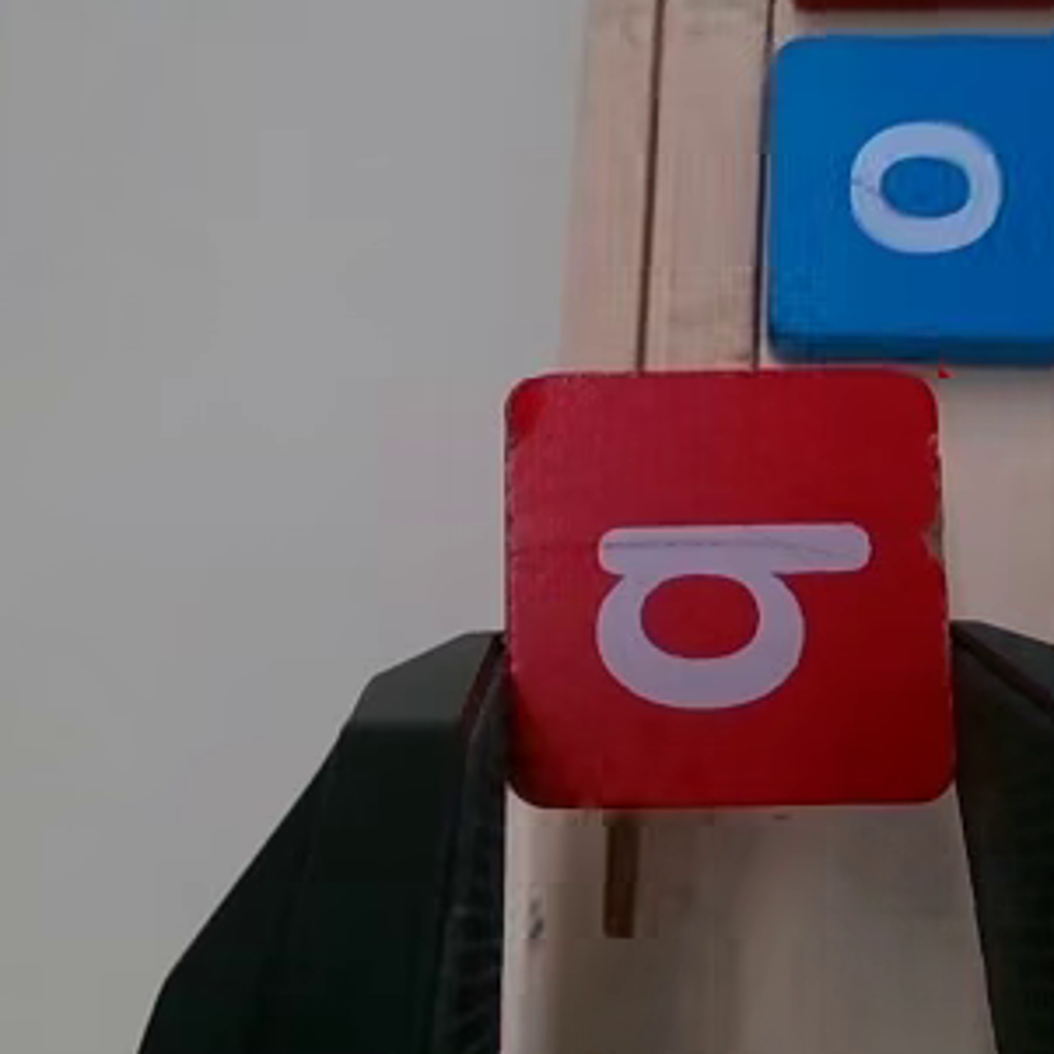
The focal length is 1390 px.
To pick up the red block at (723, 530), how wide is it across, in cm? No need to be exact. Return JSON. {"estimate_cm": 3}
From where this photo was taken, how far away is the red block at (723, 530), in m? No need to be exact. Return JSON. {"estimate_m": 0.10}
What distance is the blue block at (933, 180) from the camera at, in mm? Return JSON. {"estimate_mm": 144}
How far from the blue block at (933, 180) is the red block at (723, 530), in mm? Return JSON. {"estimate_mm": 64}
